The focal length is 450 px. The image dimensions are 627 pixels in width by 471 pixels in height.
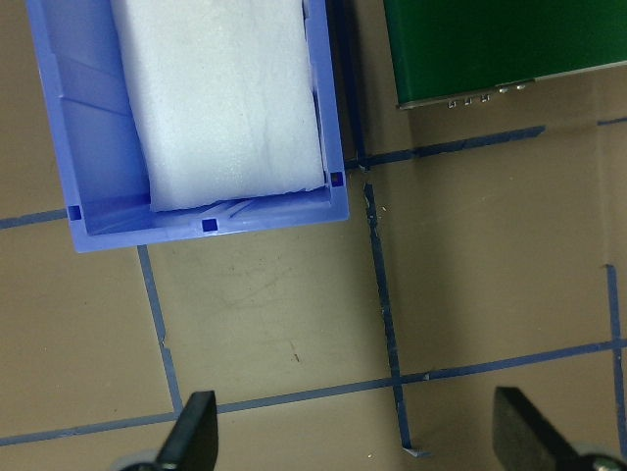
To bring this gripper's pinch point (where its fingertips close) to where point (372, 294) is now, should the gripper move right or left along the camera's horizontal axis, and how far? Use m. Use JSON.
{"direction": "right", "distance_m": 0.047}

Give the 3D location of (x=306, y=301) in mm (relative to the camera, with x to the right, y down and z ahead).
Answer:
(-11, 68, 480)

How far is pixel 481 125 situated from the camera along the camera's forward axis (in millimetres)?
452

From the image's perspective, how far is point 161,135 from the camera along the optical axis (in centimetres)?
42.3

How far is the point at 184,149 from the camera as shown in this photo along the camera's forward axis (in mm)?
425

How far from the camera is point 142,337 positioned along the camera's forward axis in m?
0.49

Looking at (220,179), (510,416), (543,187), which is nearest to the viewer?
(510,416)

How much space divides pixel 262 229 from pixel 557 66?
0.917 feet

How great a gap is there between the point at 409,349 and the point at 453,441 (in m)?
0.12

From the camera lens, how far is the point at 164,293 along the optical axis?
479 millimetres

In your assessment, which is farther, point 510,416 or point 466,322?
point 466,322

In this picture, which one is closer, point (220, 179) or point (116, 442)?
point (220, 179)

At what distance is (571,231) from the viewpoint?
0.47 metres

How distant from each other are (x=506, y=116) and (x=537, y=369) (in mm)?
271

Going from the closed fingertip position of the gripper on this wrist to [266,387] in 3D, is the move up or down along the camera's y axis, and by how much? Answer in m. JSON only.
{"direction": "down", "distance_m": 0.106}

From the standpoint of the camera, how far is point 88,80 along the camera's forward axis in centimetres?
35.5

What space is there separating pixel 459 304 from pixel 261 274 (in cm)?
21.2

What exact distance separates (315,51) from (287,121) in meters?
0.12

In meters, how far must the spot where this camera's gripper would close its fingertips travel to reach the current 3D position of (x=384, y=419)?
0.37

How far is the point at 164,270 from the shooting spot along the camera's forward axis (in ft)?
1.56

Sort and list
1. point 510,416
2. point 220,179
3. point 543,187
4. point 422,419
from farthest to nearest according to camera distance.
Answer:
point 422,419
point 543,187
point 220,179
point 510,416

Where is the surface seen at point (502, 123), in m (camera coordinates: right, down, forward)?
(0.185, -0.113, 0.452)

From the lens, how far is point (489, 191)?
46.2 cm

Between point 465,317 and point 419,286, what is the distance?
2.39 inches

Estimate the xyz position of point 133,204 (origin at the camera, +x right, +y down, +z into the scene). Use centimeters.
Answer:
(-16.4, -2.9, 40.9)

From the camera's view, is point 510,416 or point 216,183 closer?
point 510,416

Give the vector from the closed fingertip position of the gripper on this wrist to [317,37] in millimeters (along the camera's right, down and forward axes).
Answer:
(-11, -193, 149)
